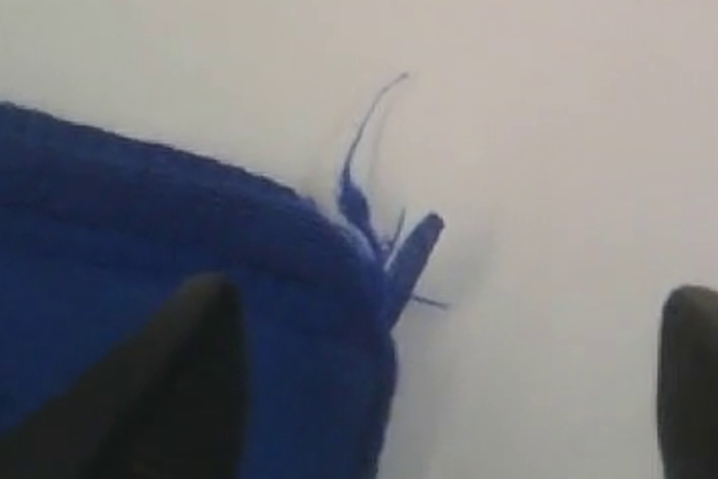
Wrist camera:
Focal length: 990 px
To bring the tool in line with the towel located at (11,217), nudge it left.
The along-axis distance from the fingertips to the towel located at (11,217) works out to 54 millimeters.
